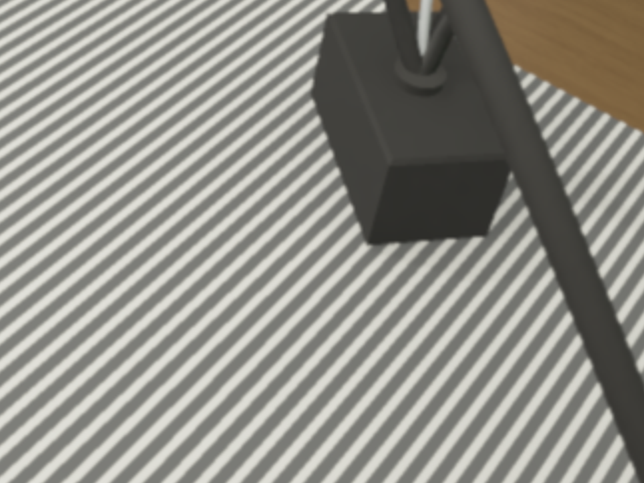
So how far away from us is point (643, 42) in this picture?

Close to 211.4 cm.

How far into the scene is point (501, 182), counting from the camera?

The depth is 53.9 cm.

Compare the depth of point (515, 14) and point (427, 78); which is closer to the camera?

That would be point (427, 78).

